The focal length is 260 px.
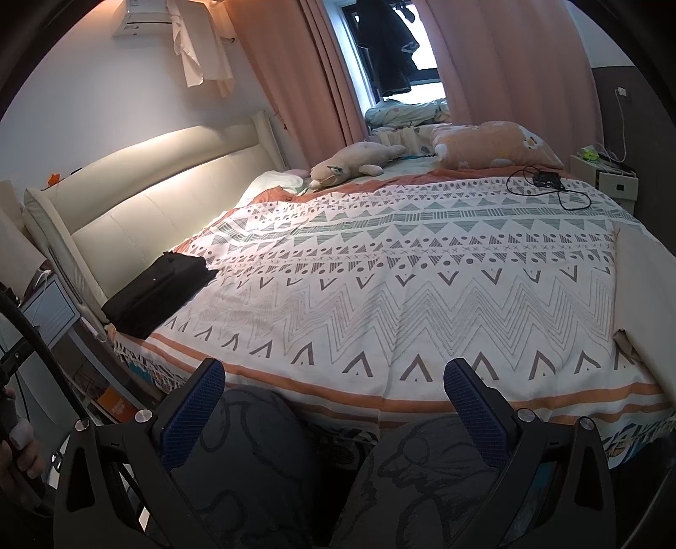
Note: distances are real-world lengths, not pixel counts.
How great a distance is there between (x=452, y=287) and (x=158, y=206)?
137.7 centimetres

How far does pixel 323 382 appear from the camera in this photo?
28.4cm

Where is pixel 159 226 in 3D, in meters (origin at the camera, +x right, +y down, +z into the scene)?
(-0.886, -0.305, 1.129)

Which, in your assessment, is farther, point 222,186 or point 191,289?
point 222,186

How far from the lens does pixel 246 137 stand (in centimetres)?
168.2

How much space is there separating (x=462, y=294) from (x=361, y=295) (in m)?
0.149

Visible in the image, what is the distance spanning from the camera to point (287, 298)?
1.485 ft

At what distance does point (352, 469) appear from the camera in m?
0.368

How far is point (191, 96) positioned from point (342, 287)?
171.3cm

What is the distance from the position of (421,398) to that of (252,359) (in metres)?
0.223

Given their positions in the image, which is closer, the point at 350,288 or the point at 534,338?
the point at 534,338

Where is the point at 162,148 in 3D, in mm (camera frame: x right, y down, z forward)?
(-952, -764, 1112)

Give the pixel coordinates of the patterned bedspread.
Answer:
(422, 275)

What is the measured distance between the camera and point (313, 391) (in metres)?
0.281

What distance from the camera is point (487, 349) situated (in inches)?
9.97

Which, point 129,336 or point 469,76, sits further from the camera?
point 469,76

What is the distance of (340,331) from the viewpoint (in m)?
0.348

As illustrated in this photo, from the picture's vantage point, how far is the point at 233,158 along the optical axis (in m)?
1.581
